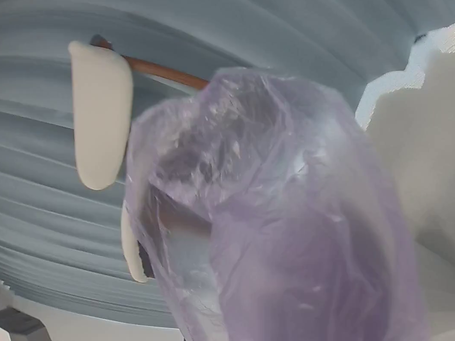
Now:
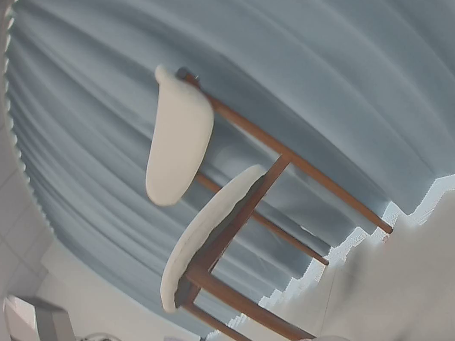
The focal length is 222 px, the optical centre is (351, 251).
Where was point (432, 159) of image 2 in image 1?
[360, 64]
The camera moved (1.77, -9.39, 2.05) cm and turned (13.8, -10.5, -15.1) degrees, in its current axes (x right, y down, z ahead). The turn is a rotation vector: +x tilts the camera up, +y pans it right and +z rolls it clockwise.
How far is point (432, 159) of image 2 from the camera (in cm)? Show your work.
Match in image 1: (360, 64)
Lens distortion: too large to triangulate
Depth: about 55.2 cm
